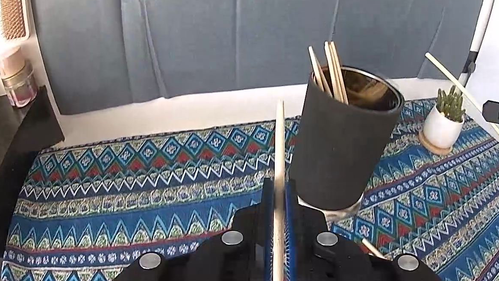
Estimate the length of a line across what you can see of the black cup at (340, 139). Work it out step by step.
Physical size ≈ 9.6 cm
Endpoints: (299, 124), (381, 154)
Size in pixels = √((381 − 299)² + (154 − 124)²) = 87 px
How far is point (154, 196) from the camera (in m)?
0.31
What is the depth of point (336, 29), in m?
0.50
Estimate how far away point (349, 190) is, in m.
0.29
